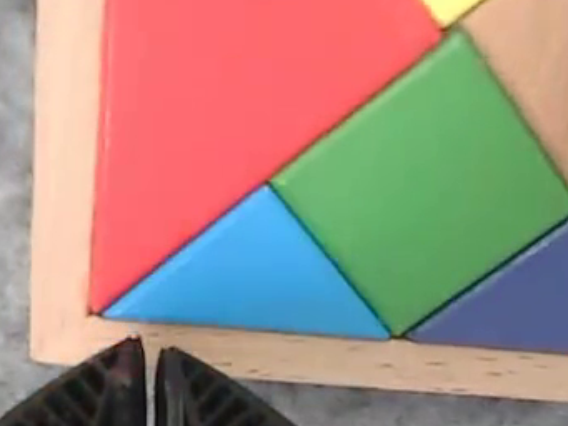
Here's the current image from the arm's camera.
- Tell me the distance from the viewpoint to the red triangle at (x=264, y=12). In inches, please.
- about 4.9 inches
- I'd like the distance from the camera to the green square. In inches, please.
- about 5.3 inches
- distance camera the light blue triangle at (x=255, y=273)
In inches, please.
- about 5.4 inches
- Can I get the width of the green square, in inches?
- about 1.6 inches
- Straight-line distance, the light blue triangle at (x=255, y=273) to the green square at (x=433, y=185), in inches?
- about 1.4 inches
